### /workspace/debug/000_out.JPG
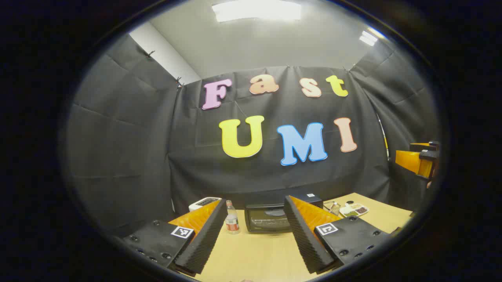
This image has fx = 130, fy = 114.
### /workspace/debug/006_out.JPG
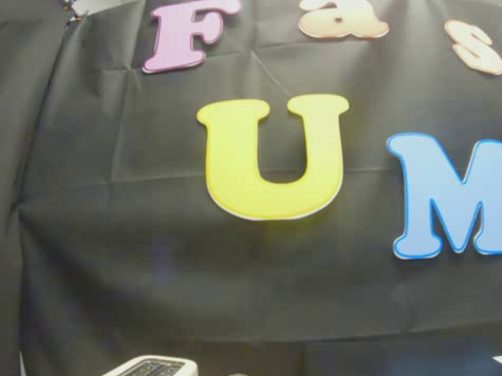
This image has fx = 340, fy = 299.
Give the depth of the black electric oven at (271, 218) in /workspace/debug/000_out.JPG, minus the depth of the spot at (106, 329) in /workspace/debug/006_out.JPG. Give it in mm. -207 mm
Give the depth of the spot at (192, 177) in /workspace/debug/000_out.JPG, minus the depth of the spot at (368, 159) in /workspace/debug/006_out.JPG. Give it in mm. 170 mm
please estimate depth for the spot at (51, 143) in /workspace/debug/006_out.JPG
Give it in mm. Roughly 820 mm
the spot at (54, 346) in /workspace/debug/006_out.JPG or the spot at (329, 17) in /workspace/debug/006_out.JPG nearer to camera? The spot at (54, 346) in /workspace/debug/006_out.JPG
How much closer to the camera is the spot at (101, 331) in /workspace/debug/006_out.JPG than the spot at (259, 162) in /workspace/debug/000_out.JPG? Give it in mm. 183 mm
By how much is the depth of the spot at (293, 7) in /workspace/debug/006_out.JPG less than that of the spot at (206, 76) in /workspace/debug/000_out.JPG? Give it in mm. 1298 mm
